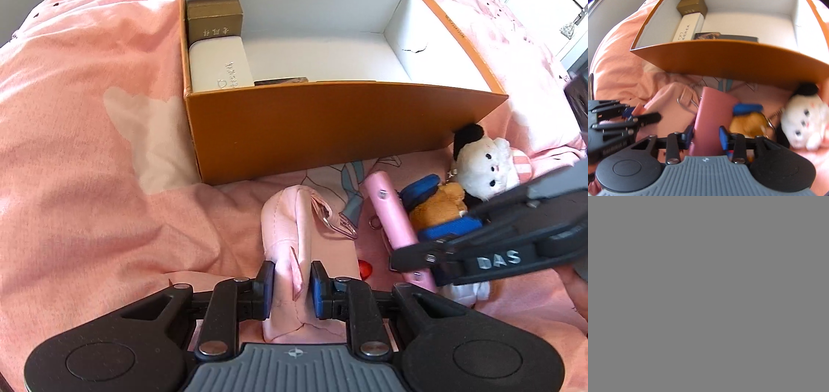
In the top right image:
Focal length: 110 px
please estimate depth for the flat pink wallet near (711, 114) 135 mm
Report the depth value at the spot at (670, 76). 234 mm
Estimate how far from the lens the spot at (667, 40) is. 219 mm
Pick the farther one: the spot at (766, 59) or the spot at (768, 108). The spot at (768, 108)
What's the range from the camera to the spot at (732, 109)? 137 mm
Work out how far the spot at (650, 25) is from the camera's viewpoint. 160 mm
Tell me how far into the scene the spot at (668, 25) sits, measured from the camera. 206 mm
